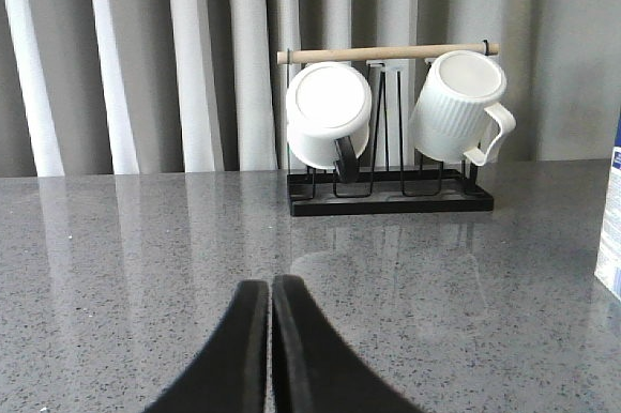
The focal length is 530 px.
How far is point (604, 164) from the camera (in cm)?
75.1
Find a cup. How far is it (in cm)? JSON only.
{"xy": [465, 85], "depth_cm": 53.1}
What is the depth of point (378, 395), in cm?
7.1
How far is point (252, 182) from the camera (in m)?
0.724
